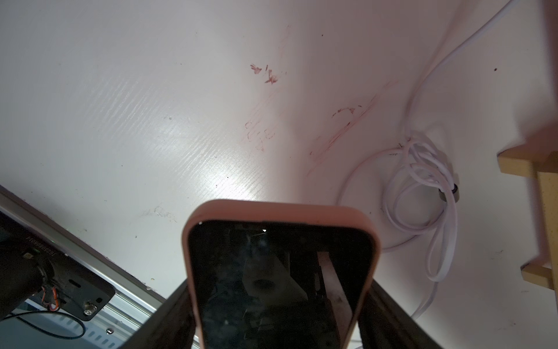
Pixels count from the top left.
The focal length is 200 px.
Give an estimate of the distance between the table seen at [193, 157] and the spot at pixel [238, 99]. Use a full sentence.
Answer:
The vector from the table seen at [193, 157] to the spot at pixel [238, 99] has a length of 7.2 centimeters.
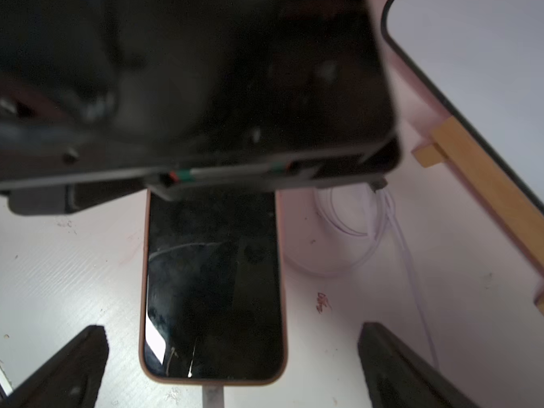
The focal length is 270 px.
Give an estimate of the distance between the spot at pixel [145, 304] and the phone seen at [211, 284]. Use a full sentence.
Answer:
The vector from the spot at pixel [145, 304] to the phone seen at [211, 284] has a length of 3.5 centimeters.
